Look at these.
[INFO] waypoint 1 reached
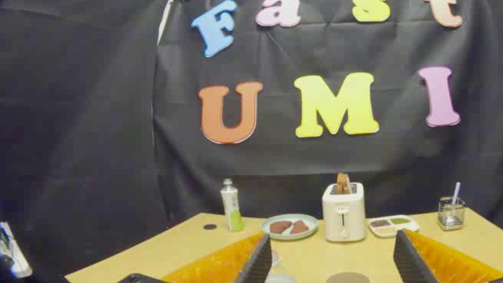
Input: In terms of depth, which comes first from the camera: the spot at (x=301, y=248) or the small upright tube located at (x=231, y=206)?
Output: The spot at (x=301, y=248)
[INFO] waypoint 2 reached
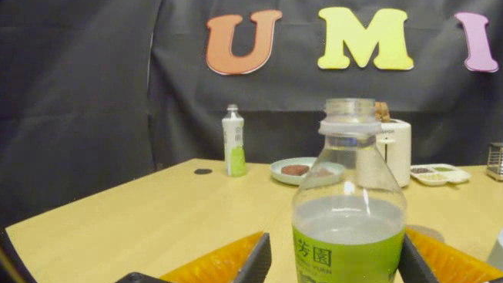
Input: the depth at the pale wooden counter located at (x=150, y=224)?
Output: About 37.1 cm
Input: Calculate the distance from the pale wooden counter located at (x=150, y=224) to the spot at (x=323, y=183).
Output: About 35.8 cm
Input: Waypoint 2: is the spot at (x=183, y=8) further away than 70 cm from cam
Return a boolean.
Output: True
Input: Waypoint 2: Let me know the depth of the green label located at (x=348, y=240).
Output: About 9.8 cm
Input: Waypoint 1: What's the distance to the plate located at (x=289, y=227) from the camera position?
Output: About 78.1 cm
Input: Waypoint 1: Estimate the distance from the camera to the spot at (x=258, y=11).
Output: About 112.3 cm
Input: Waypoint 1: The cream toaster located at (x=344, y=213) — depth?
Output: About 62.2 cm
